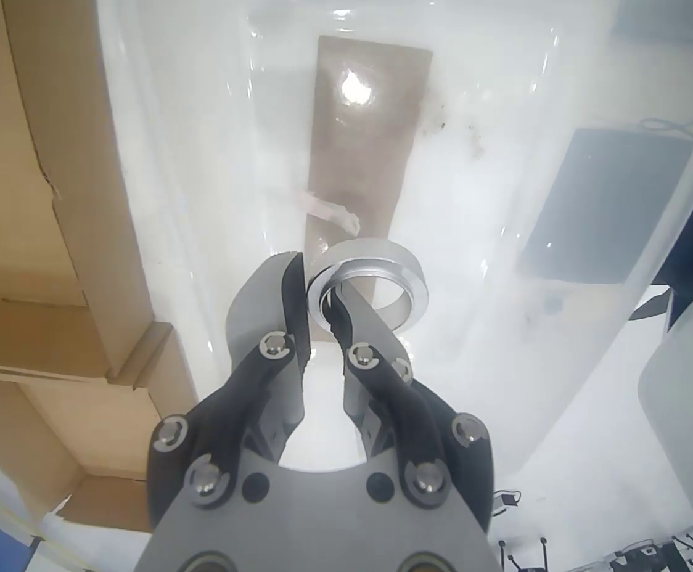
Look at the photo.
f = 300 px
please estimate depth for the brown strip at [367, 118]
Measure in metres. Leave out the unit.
0.171
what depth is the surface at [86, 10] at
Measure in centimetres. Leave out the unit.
12.3
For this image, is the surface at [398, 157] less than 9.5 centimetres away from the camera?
no
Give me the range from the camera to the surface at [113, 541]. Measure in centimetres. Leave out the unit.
257.1
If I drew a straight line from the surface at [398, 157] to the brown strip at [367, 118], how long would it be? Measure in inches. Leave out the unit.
1.2
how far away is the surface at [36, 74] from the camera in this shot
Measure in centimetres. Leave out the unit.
10.4
